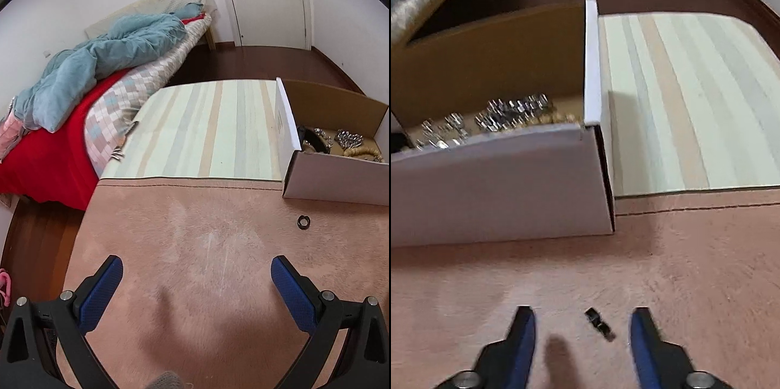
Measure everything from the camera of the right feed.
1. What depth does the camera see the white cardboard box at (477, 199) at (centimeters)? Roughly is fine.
14
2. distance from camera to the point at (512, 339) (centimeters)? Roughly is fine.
9
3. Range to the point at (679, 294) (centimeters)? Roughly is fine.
14
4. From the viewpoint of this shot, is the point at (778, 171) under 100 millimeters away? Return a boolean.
False
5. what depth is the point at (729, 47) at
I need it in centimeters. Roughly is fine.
25
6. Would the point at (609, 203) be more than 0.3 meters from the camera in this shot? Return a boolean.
False
